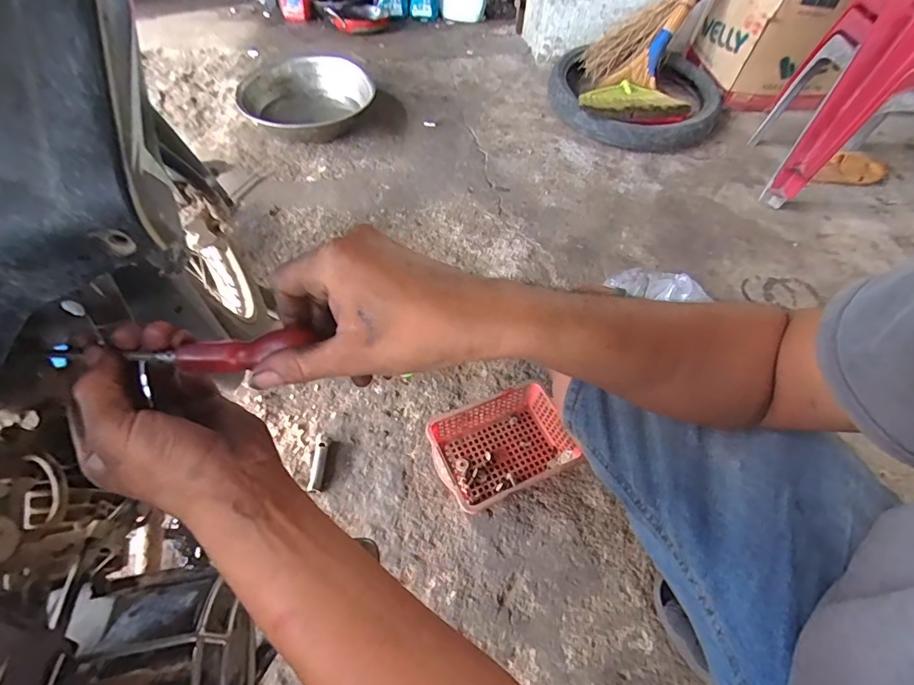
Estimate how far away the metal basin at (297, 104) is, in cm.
131.1
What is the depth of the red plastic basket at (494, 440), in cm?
76.1
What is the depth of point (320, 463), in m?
0.77
